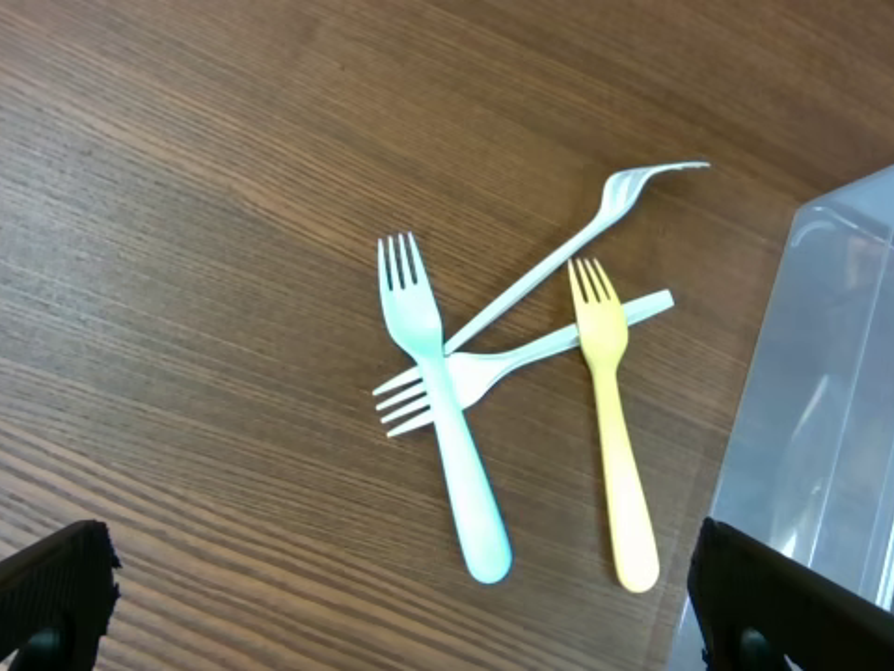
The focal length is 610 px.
Prompt: Which way would you flick the yellow fork at <596, 301>, right or left from the camera's view, to shrink its gap to the white fork at <406, 295>?
Response: left

Prompt: Which gripper side, left or right, should face the yellow fork at <596, 301> for a sideways push, as the camera sees it?
Response: right

